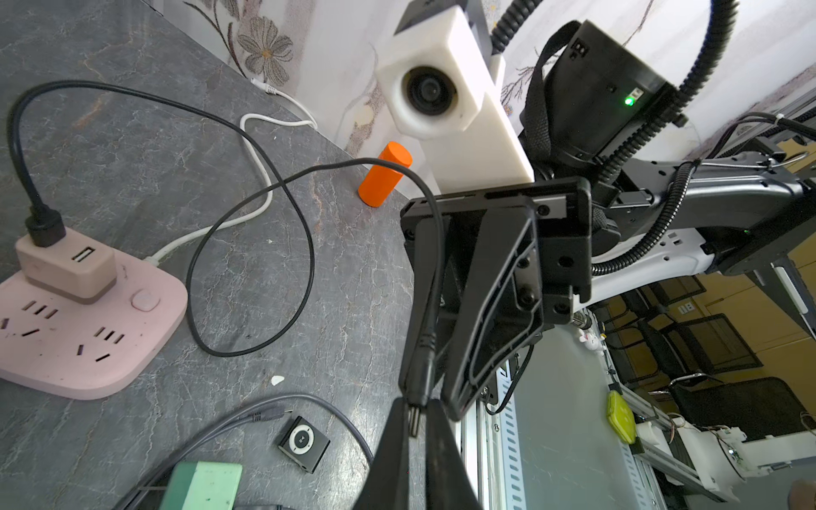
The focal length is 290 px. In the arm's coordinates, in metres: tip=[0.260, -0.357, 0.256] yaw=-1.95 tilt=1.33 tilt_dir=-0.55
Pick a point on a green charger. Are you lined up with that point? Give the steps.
Green charger: pixel (202, 487)
Where the gripper would land if lowered straight down: (246, 503)
Offset right in the picture ≈ -0.038 m
Offset up in the picture ≈ 0.003 m
Picture right, in the arm's axes = (cos(yaw), sin(yaw)) = (cos(-1.95), sin(-1.95)) = (-0.370, -0.929)
Picture up, in the arm's axes = (-sin(yaw), cos(yaw)) = (0.929, -0.370)
Move = offset right × picture right + offset up × picture up = -0.038 × (-0.370, -0.929) + 0.003 × (0.929, -0.370) = (0.017, 0.034) m
Goal = tip + move = (0.260, -0.357) + (0.017, 0.034) = (0.277, -0.323) m
Length of the move = √(0.017² + 0.034²) = 0.038 m
Lined up (within 0.02 m)? 0.038 ≥ 0.02, so no
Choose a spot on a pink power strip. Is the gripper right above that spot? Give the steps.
Pink power strip: pixel (114, 335)
Where the gripper would land if lowered straight down: (246, 503)
Offset right in the picture ≈ -0.137 m
Offset up in the picture ≈ 0.081 m
Picture right, in the arm's axes = (cos(yaw), sin(yaw)) = (cos(-1.95), sin(-1.95)) = (-0.370, -0.929)
Picture up, in the arm's axes = (-sin(yaw), cos(yaw)) = (0.929, -0.370)
Move = offset right × picture right + offset up × picture up = -0.137 × (-0.370, -0.929) + 0.081 × (0.929, -0.370) = (0.126, 0.097) m
Goal = tip + move = (0.260, -0.357) + (0.126, 0.097) = (0.386, -0.260) m
Length of the move = √(0.126² + 0.097²) = 0.159 m
Lined up (within 0.02 m)? 0.159 ≥ 0.02, so no
